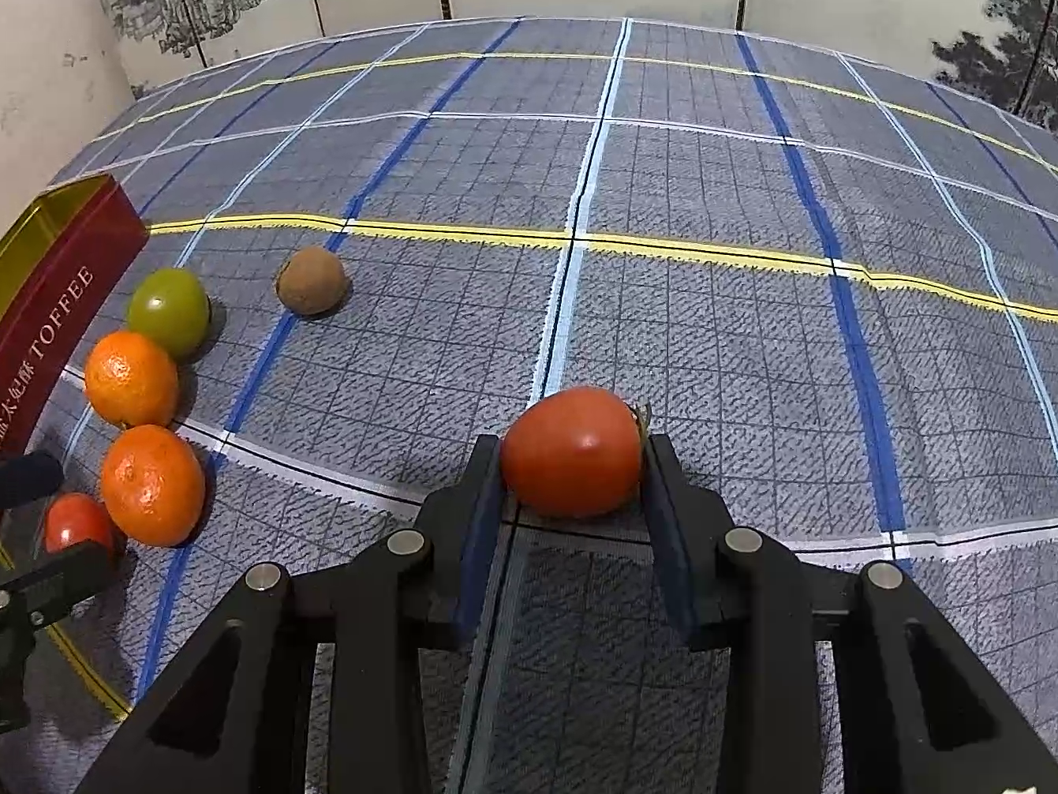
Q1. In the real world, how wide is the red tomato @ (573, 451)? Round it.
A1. around 3 cm

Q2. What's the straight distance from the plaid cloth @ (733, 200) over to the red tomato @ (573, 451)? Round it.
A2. around 15 cm

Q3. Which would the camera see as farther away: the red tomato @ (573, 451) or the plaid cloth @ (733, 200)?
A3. the plaid cloth

